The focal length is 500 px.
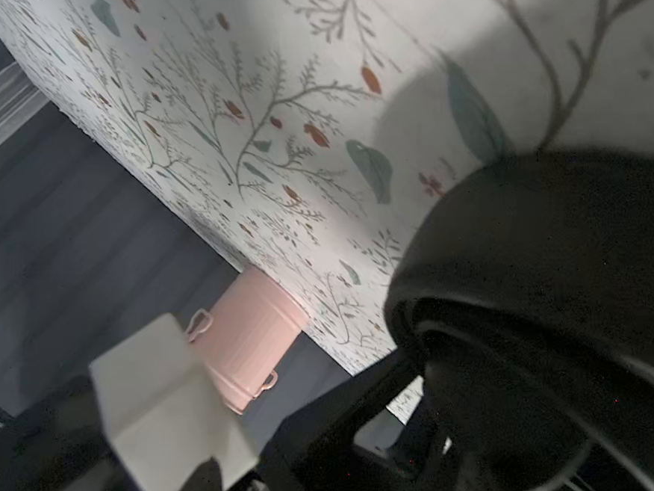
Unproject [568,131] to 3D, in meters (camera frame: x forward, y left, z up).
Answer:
(0.095, -0.048, 0.021)

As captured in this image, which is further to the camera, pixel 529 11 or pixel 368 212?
pixel 368 212

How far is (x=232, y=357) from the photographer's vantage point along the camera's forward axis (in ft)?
1.68

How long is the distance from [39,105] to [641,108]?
0.74m

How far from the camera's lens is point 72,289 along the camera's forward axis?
674 mm

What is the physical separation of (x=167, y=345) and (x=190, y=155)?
0.840 feet

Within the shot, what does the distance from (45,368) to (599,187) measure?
0.72m

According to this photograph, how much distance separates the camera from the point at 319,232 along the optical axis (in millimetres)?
277

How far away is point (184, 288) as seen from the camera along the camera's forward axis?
70.4 centimetres

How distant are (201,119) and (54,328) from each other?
1.684 feet

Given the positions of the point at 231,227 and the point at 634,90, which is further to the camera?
the point at 231,227

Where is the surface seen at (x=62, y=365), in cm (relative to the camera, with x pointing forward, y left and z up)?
(66.7, 33.2, -13.8)

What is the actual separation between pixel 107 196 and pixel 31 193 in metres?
0.09

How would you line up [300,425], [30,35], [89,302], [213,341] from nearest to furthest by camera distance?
1. [300,425]
2. [30,35]
3. [213,341]
4. [89,302]

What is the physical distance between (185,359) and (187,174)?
0.33m

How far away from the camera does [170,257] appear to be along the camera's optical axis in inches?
27.63

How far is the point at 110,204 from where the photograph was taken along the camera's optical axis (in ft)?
2.26

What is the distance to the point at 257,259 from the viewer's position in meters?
0.51

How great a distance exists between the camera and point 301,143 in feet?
0.64

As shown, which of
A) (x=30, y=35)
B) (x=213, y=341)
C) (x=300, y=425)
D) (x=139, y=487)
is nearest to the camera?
(x=139, y=487)

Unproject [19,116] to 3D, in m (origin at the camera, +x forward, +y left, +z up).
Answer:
(0.656, 0.394, 0.158)

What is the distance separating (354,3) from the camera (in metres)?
0.11

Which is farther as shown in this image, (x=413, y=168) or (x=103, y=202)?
(x=103, y=202)
